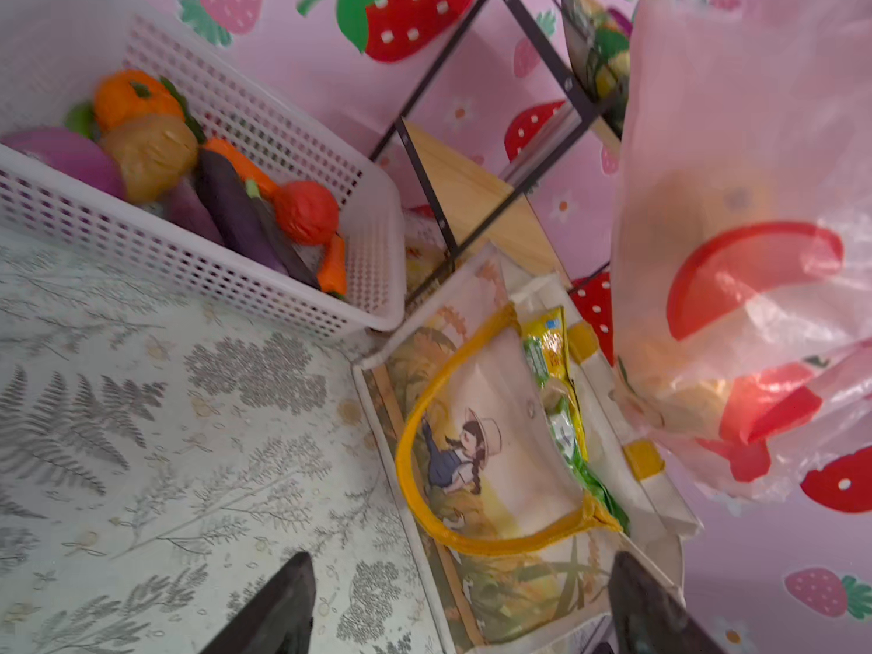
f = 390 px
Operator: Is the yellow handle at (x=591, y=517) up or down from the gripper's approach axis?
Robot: Down.
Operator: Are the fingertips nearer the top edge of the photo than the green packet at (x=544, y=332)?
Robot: No.
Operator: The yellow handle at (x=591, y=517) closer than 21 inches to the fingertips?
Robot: Yes.
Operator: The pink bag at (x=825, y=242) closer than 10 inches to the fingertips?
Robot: Yes.
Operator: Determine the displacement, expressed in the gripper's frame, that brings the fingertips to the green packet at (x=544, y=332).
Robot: Right 3.8 inches, down 3.9 inches and forward 13.7 inches.
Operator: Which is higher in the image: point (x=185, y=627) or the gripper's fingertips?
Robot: The gripper's fingertips.
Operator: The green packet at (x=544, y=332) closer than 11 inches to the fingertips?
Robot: No.
